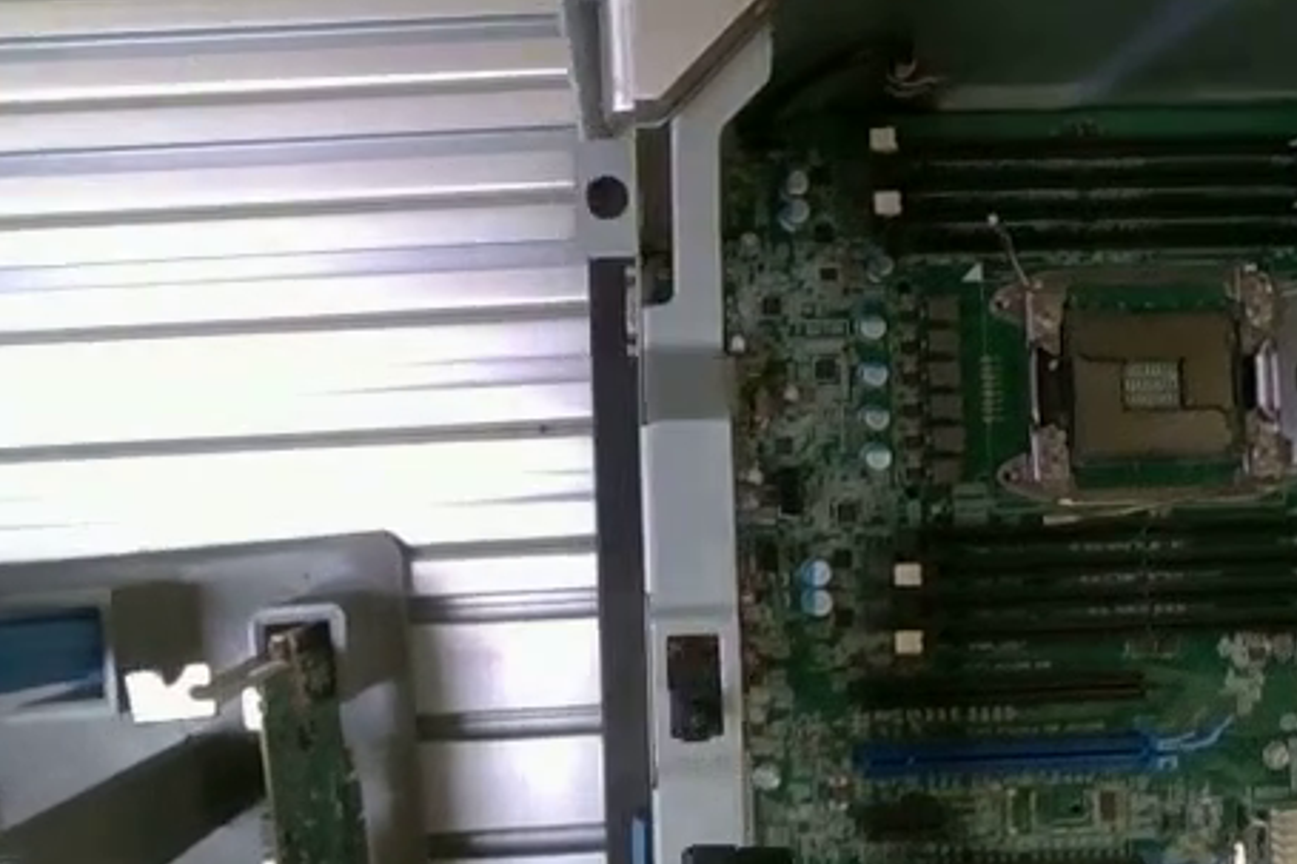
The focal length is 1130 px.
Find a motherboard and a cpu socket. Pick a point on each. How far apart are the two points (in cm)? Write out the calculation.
Motherboard: pixel (1155, 420), depth ~ 35.7 cm
Cpu socket: pixel (1155, 363), depth ~ 35.9 cm
Offset in the image plane ~ 1.8 cm
Depth offset = 35.9 - 35.7 = 0.2 cm
Distance = sqrt(offset in the image plane**2 + depth offset**2) = sqrt(1.8**2 + 0.2**2) = 1.8 cm
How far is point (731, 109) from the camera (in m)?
0.227
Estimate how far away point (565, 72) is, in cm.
38.6
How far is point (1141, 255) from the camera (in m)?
0.362
